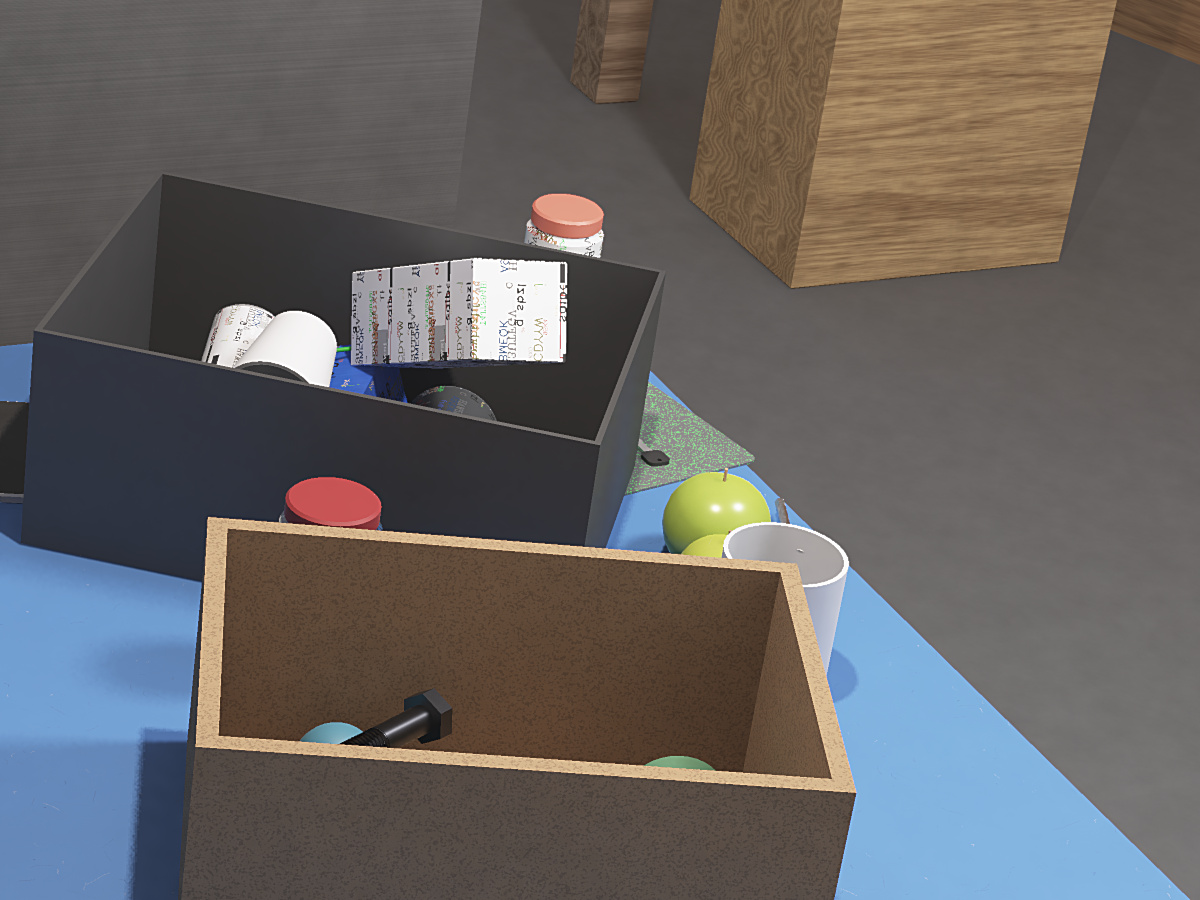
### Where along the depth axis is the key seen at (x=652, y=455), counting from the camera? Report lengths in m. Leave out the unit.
2.56

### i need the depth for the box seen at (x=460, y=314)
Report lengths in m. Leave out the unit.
2.28

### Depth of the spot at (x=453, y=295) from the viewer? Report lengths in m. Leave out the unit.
2.29

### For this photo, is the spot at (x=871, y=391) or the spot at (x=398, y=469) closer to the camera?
spot at (x=398, y=469)

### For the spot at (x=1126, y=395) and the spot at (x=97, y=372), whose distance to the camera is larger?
spot at (x=1126, y=395)

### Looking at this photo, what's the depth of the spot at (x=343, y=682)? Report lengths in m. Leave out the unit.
2.11

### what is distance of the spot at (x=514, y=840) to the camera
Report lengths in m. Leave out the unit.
1.87

